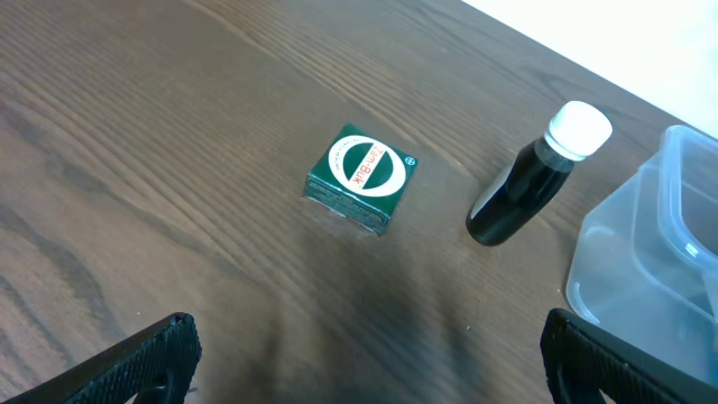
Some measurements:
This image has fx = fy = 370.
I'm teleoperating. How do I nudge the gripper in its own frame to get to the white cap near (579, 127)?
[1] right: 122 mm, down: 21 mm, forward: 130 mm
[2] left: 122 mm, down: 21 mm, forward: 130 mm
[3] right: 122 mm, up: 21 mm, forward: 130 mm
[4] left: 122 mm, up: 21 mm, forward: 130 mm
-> 3
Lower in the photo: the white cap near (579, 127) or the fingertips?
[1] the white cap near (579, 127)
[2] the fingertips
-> 2
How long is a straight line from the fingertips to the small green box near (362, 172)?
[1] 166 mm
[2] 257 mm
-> 1
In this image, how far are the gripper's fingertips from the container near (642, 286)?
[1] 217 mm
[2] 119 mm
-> 1
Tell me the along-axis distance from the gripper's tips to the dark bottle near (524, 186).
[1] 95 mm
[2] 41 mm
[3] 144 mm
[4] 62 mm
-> 3
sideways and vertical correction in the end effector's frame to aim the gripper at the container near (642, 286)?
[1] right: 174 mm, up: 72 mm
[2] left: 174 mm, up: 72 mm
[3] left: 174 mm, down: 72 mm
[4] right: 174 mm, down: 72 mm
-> 4
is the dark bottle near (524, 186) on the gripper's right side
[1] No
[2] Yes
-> 2
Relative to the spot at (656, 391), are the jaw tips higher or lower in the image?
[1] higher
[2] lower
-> 1
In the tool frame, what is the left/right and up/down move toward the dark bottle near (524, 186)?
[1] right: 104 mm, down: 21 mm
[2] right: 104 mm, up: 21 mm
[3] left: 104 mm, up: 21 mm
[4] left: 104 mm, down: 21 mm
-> 1
